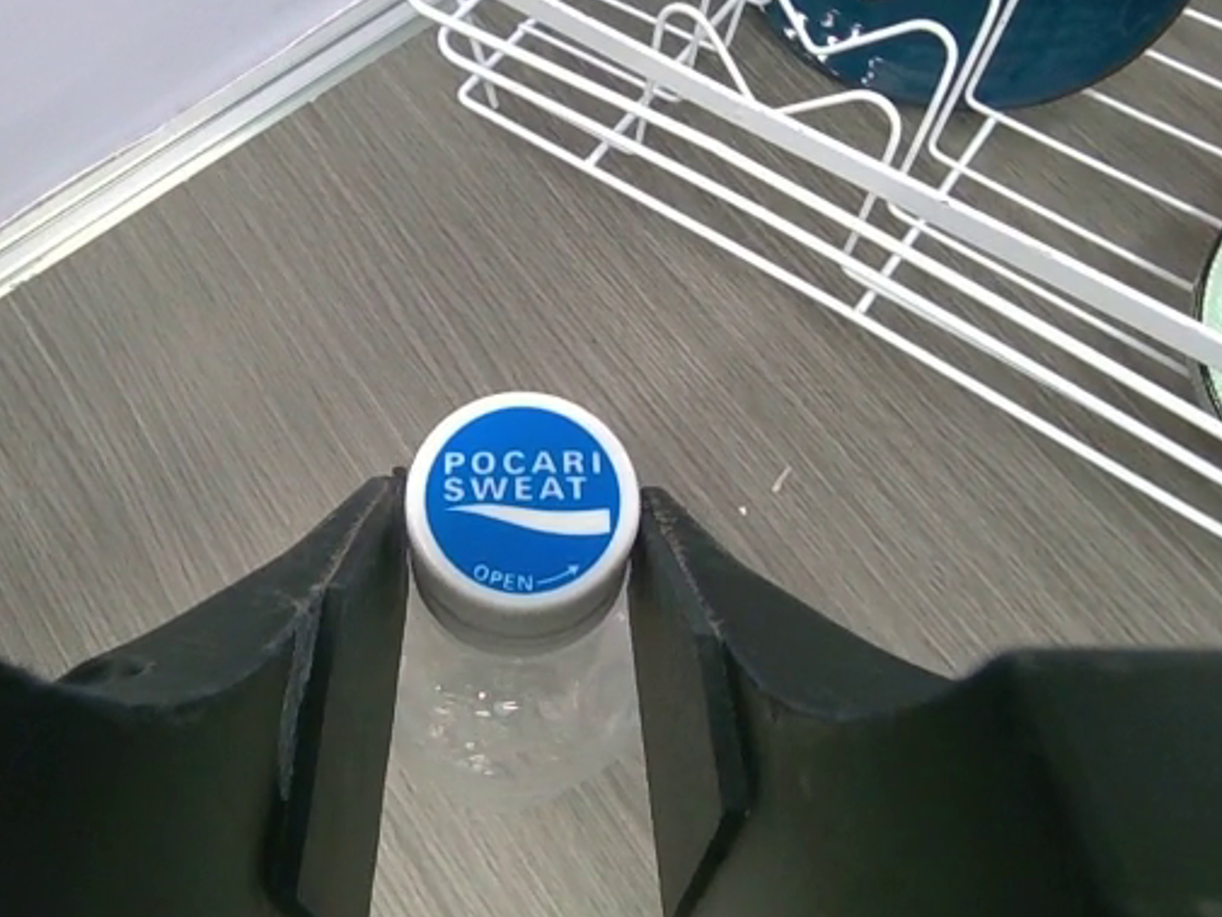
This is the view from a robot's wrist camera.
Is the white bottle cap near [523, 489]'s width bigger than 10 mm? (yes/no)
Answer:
yes
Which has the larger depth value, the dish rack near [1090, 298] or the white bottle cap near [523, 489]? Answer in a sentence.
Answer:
That would be the dish rack.
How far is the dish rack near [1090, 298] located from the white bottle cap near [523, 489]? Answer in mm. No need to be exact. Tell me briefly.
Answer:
Around 164 mm.
